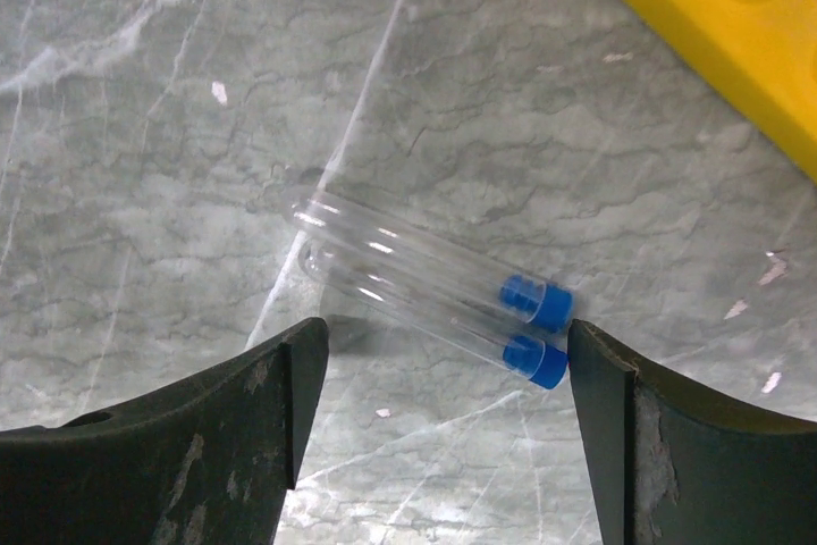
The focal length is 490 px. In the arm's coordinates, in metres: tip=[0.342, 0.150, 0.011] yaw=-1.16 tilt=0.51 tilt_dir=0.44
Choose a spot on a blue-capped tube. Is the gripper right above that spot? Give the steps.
Blue-capped tube: at (371, 283)
Spot straight below the gripper: (448, 324)
Gap right in the picture ~ -0.023 m
Gap up in the picture ~ 0.014 m
Picture right, in the arm's axes = (cos(yaw), sin(yaw)) = (cos(-1.16), sin(-1.16)) = (0.399, -0.917)
Picture up, in the arm's axes = (-sin(yaw), cos(yaw)) = (0.917, 0.399)
Move = gap right * picture right + gap up * picture up = -0.023 * (0.399, -0.917) + 0.014 * (0.917, 0.399) = (0.004, 0.027) m
Target = tip + move = (0.342, 0.150) + (0.004, 0.027) = (0.346, 0.177) m
Length of the move = sqrt(0.004**2 + 0.027**2) = 0.027 m
Lined up (within 0.02 m)? 0.027 >= 0.02, so no
